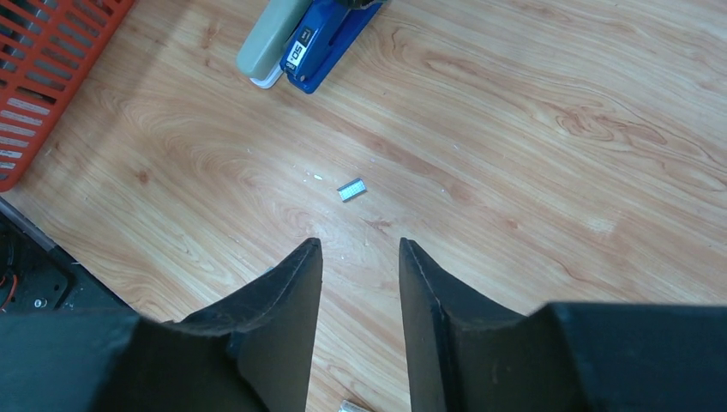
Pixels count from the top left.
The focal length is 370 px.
How far should the end effector advance along its axis to be level with the blue stapler at (303, 33), in centimeters? Round it.
About 25 centimetres.
Find the left/right offset of the blue stapler at (303, 33) relative to the tips of the gripper. Use centimeters. Round it.
Left 5 centimetres.
